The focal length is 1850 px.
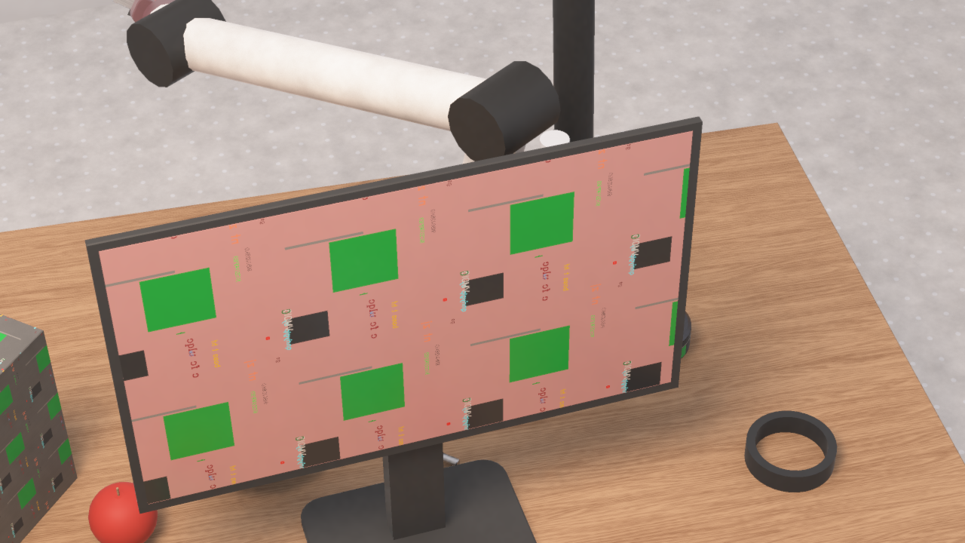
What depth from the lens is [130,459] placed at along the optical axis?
1.668m

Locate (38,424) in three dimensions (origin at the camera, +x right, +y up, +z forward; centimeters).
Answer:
(-44.2, -15.3, 184.5)

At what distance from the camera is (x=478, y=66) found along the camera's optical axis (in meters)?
3.884

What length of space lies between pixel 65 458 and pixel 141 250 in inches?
18.69

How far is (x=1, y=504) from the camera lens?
5.994 feet

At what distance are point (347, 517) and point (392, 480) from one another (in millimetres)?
107

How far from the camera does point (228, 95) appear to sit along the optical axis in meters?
3.815

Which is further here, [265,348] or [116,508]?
[116,508]

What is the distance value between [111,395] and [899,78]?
2276 millimetres

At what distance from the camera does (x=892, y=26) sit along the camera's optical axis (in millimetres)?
3982

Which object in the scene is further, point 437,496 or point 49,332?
point 49,332

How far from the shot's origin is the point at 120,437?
199.0 centimetres

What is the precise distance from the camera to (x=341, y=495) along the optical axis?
75.31 inches

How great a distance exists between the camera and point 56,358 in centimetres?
207.9

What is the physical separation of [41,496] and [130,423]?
30.4 cm

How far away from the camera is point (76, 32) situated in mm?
3988

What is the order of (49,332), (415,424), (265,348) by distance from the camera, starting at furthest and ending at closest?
(49,332), (415,424), (265,348)

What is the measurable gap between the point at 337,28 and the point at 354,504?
2.231m

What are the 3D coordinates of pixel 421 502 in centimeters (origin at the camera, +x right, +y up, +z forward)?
(-6.0, -23.0, 184.4)

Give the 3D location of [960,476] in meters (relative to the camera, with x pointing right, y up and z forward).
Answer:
(0.501, -0.214, 1.940)

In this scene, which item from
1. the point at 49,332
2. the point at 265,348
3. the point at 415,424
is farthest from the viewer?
the point at 49,332

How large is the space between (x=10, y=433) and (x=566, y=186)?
611mm
